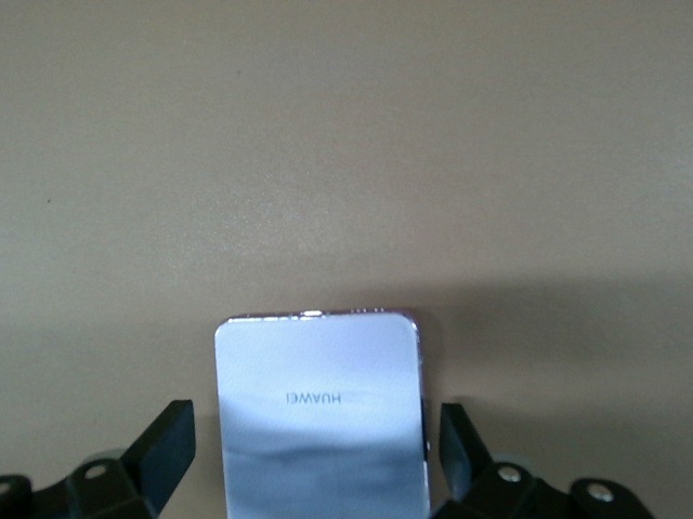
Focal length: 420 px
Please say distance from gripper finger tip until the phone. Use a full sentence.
The gap between the jaw tips and the phone is about 0.02 meters.
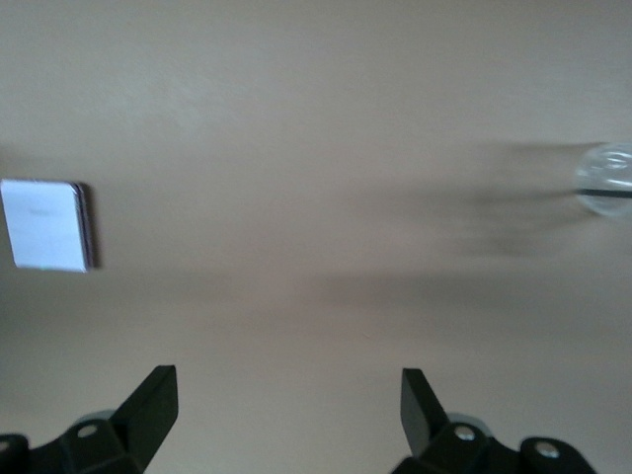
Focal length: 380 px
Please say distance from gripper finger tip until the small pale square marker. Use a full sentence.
The gap between the jaw tips and the small pale square marker is about 0.32 meters.
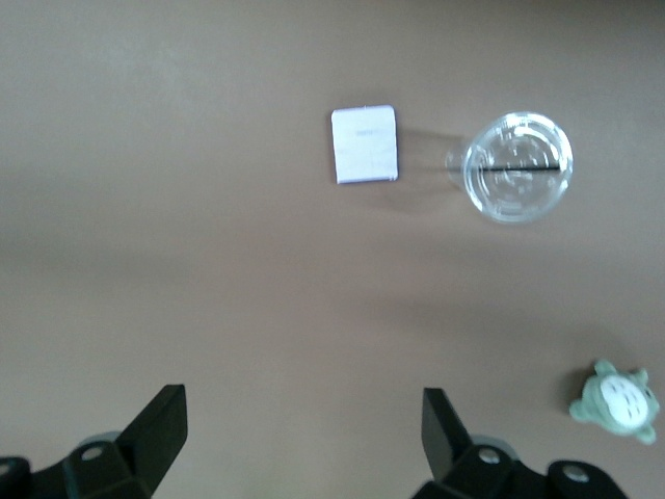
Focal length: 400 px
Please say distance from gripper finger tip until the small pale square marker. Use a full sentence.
The gap between the jaw tips and the small pale square marker is about 0.38 meters.
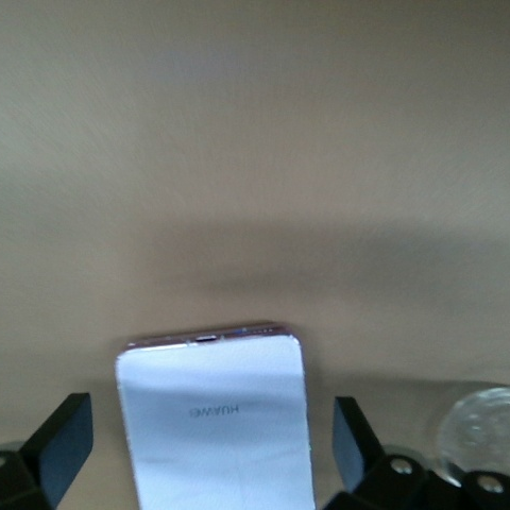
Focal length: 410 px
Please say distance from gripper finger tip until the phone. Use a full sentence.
The gap between the jaw tips and the phone is about 0.01 meters.
